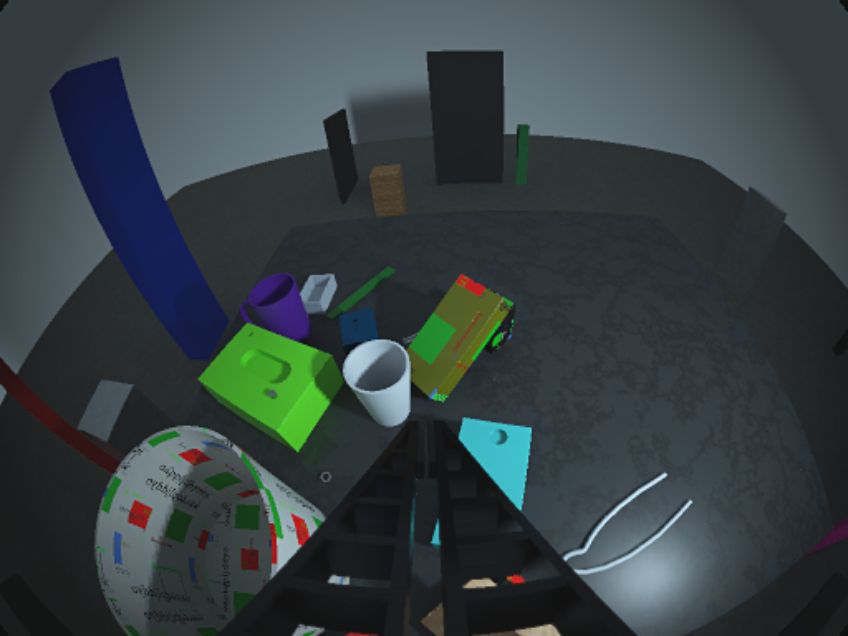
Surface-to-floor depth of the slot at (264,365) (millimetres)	14 mm
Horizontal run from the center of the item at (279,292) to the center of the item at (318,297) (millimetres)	90 mm
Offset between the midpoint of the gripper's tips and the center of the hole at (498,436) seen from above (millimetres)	108 mm
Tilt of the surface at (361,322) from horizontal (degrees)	3 degrees
